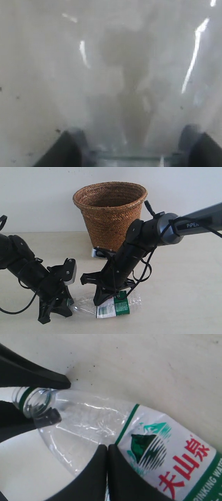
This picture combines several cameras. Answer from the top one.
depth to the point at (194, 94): 13.2cm
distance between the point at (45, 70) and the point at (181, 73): 4.8cm
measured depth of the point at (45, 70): 13.3cm
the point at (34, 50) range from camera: 13.3cm
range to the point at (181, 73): 13.2cm
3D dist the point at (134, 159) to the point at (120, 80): 3.4cm
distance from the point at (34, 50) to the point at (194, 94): 5.8cm
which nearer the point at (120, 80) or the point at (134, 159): the point at (134, 159)
